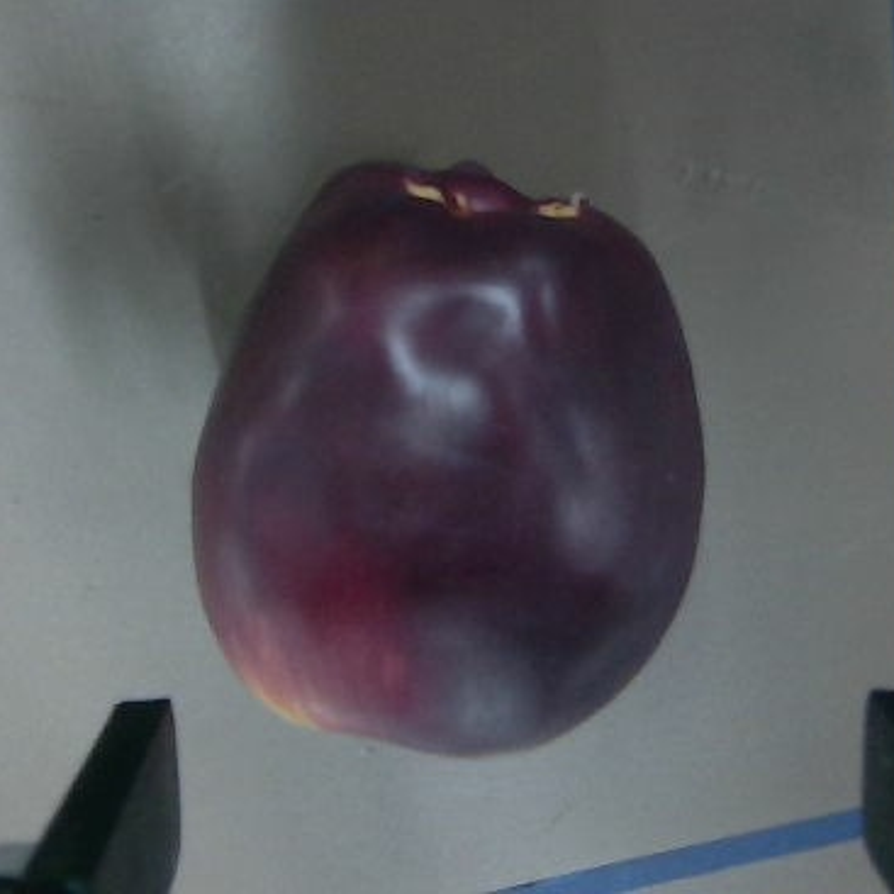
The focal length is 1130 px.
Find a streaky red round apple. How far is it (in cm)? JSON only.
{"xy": [449, 478], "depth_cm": 16.2}
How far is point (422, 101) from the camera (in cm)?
18.7
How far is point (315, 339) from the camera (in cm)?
16.4
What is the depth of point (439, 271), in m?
0.160
